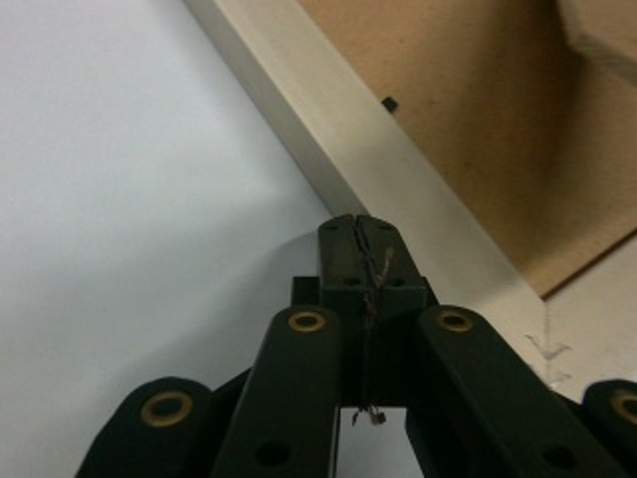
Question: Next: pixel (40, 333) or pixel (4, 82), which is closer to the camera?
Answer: Pixel (40, 333).

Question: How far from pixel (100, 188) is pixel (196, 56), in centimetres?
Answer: 5.6 cm.

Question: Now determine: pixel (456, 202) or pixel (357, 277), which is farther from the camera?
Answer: Pixel (456, 202).

